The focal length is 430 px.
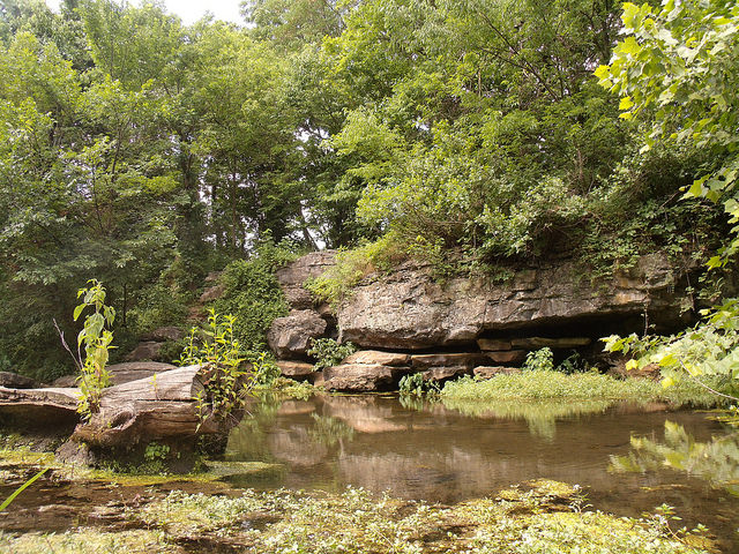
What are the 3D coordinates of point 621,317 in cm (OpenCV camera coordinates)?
(643, 105, 1102)

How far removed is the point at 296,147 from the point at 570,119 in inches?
503

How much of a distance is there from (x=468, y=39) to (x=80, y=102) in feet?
40.0

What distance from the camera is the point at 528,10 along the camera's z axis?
13.3 meters

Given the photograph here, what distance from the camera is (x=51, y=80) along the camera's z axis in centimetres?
1284

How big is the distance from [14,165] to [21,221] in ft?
5.25

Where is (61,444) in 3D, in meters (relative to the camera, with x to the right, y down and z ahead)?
(-3.85, 2.10, 5.41)

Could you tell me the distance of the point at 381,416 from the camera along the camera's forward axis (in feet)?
27.7

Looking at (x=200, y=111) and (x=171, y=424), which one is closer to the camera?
(x=171, y=424)

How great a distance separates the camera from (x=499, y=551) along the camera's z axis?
103 inches

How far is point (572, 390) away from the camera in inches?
371

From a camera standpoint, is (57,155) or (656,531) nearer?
(656,531)

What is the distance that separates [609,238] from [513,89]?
6.34 metres

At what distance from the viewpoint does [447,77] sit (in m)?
15.1

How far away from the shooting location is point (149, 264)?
14.5 m

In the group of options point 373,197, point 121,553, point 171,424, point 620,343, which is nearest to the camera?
point 620,343

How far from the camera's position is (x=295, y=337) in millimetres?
15172

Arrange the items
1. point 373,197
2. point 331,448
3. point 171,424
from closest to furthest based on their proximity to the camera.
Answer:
point 171,424
point 331,448
point 373,197

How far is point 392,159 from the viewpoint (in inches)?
589

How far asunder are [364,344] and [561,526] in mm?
11135

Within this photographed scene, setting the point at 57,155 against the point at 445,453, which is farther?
the point at 57,155

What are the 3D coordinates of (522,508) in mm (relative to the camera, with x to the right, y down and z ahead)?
(1186, 1795, 3350)

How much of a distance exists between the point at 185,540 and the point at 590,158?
13.1 metres
